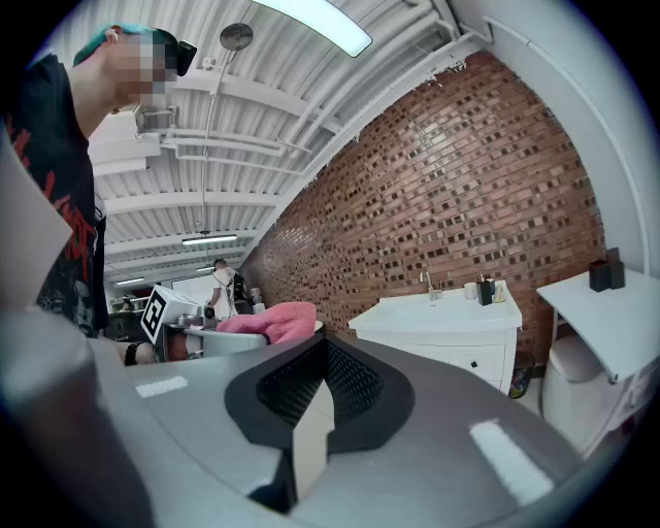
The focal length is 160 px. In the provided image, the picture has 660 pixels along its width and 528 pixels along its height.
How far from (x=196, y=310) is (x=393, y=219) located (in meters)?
1.414

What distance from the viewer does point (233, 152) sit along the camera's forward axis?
1712mm

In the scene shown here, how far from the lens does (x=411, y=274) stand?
121.0 cm

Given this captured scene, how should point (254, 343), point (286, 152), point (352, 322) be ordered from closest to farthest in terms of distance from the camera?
point (254, 343) < point (352, 322) < point (286, 152)

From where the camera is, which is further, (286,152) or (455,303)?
(286,152)

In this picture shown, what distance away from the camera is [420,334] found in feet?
2.450

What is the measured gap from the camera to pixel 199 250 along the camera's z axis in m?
4.193

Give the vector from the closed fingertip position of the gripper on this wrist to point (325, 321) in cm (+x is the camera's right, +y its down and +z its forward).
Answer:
(1.5, 88.1, 207.9)

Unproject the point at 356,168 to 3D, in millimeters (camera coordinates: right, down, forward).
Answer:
(333, -934, 1513)

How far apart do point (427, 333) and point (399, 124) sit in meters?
1.654

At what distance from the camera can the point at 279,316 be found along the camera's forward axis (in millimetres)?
195

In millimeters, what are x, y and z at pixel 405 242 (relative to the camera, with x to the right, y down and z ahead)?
(678, -119, 1225)

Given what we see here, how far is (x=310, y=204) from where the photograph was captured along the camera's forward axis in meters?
2.165

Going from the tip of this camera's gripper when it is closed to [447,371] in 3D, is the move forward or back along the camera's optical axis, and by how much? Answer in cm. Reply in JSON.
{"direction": "back", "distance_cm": 5.5}

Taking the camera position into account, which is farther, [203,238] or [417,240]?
[203,238]

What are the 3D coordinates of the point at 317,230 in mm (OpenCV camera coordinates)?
(-104, -362, 2110)

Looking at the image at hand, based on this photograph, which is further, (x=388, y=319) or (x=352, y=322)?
(x=352, y=322)

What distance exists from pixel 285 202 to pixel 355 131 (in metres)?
1.723

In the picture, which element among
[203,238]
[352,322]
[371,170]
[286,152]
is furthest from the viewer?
[203,238]

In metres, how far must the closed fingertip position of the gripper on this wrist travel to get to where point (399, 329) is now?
0.947

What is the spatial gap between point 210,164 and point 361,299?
8.842ft

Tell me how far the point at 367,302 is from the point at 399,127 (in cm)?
173.3

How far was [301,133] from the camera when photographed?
1.673 meters

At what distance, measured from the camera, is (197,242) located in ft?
9.632

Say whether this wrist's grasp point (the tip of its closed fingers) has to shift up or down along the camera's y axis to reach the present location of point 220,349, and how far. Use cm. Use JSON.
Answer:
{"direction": "down", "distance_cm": 5.5}

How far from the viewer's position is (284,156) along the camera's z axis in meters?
2.094

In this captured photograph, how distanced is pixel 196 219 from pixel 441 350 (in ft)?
14.207
